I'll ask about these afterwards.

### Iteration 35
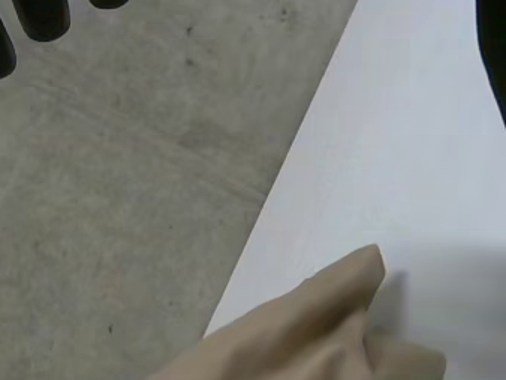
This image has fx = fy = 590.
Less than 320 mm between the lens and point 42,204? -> No.
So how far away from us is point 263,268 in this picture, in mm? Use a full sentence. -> Point 263,268 has a depth from the camera of 598 mm.

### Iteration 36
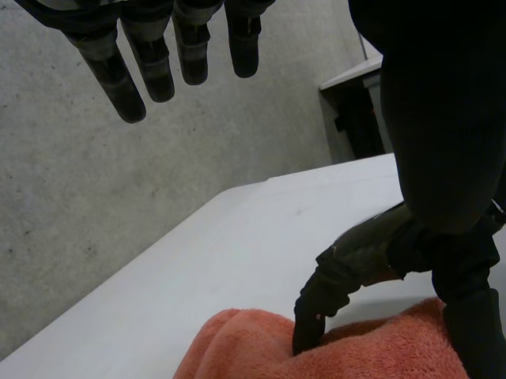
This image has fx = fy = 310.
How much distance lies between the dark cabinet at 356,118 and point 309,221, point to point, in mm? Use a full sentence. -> The straight-line distance between the dark cabinet at 356,118 and point 309,221 is 1543 mm.

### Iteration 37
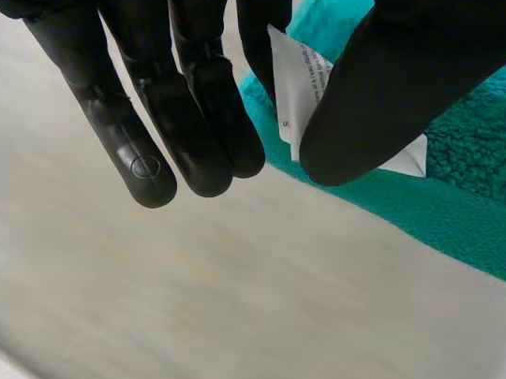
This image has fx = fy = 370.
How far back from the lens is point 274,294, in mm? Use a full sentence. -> As far as I can tell, point 274,294 is 521 mm from the camera.

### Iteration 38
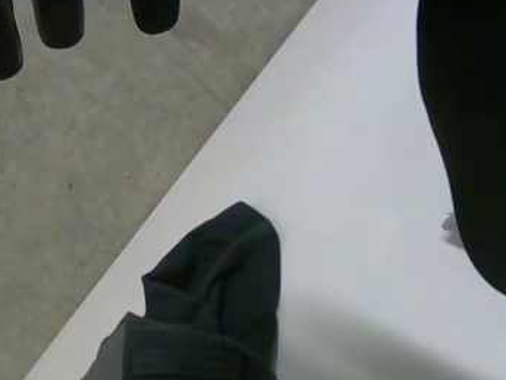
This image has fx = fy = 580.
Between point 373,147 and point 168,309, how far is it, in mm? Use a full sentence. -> The segment joining point 168,309 and point 373,147 has a length of 186 mm.
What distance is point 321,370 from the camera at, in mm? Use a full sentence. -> From where the picture was taken, point 321,370 is about 313 mm away.
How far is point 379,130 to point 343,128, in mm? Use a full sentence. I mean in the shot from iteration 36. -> The 3D distance between point 379,130 and point 343,128 comes to 240 mm.
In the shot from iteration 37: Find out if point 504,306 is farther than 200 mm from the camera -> Yes.
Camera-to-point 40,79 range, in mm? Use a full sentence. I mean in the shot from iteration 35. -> The camera is separated from point 40,79 by 623 mm.
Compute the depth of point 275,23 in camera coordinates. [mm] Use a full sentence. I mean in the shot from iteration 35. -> Measured from the camera, point 275,23 is 714 mm away.
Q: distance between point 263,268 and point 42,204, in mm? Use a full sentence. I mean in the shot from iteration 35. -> Point 263,268 and point 42,204 are 245 mm apart.
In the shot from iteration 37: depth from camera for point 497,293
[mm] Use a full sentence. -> In camera coordinates, point 497,293 has a depth of 495 mm.
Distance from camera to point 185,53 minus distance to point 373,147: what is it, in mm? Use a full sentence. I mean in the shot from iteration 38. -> Point 185,53 sits deeper in the scene than point 373,147, by 291 mm.
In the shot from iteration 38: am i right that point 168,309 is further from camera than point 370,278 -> Yes.
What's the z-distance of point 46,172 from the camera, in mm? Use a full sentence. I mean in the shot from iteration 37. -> The estimated depth of point 46,172 from the camera is 574 mm.
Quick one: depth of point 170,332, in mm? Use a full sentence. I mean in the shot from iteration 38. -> Relative to the camera, point 170,332 sits at a depth of 277 mm.
